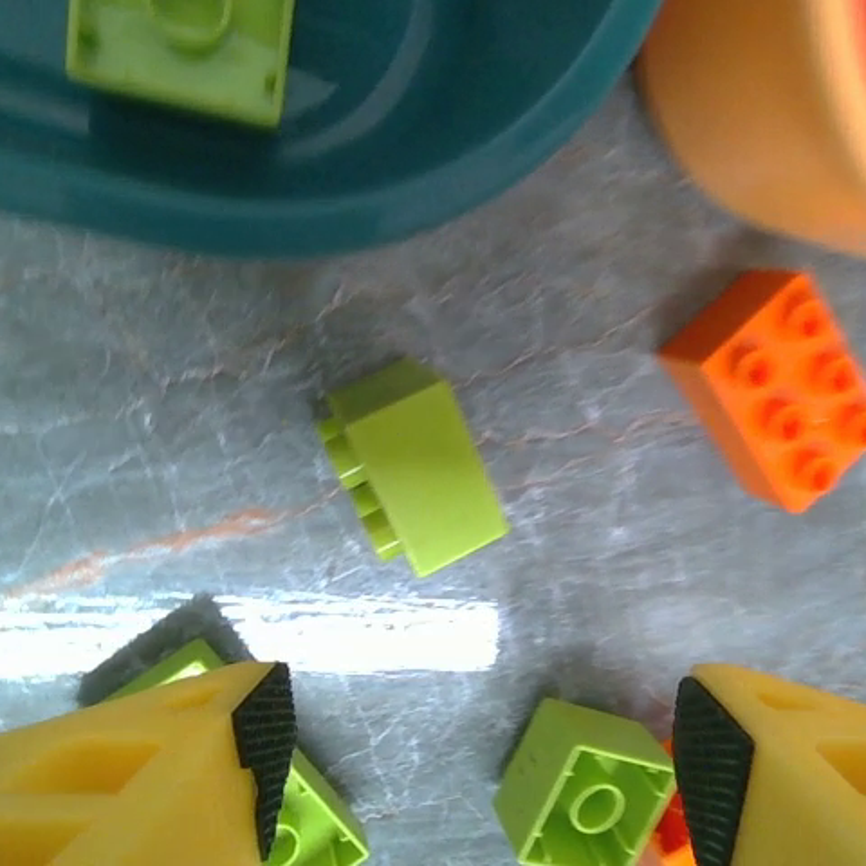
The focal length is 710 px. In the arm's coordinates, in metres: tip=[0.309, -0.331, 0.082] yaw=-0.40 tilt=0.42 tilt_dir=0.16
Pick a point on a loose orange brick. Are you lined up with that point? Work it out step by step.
Loose orange brick: pixel (778, 390)
Where the gripper would land: (412, 586)
Offset right in the image ≈ 0.087 m
Offset up in the image ≈ 0.027 m
Image right, in the arm's axes = (cos(yaw), sin(yaw)) = (cos(-0.40), sin(-0.40)) = (0.921, -0.389)
Image up, in the arm's axes = (-sin(yaw), cos(yaw)) = (0.389, 0.921)
Move = offset right * image right + offset up * image up = 0.087 * (0.921, -0.389) + 0.027 * (0.389, 0.921) = (0.091, -0.009) m
Target = tip + move = (0.309, -0.331) + (0.091, -0.009) = (0.400, -0.340) m
Length of the move = sqrt(0.091^2 + (-0.009)^2) = 0.091 m
Lined up (within 0.02 m)? 0.091 >= 0.02, so no
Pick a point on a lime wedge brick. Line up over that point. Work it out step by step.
Lime wedge brick: pixel (410, 468)
Where the gripper would land: (412, 586)
Offset right in the image ≈ 0.001 m
Offset up in the image ≈ 0.022 m
Image right, in the arm's axes = (cos(yaw), sin(yaw)) = (cos(-0.40), sin(-0.40)) = (0.921, -0.389)
Image up, in the arm's axes = (-sin(yaw), cos(yaw)) = (0.389, 0.921)
Move = offset right * image right + offset up * image up = 0.001 * (0.921, -0.389) + 0.022 * (0.389, 0.921) = (0.009, 0.020) m
Target = tip + move = (0.309, -0.331) + (0.009, 0.020) = (0.318, -0.311) m
Length of the move = sqrt(0.009^2 + 0.020^2) = 0.022 m
Lined up already (within 0.02 m)? 0.022 >= 0.02, so no
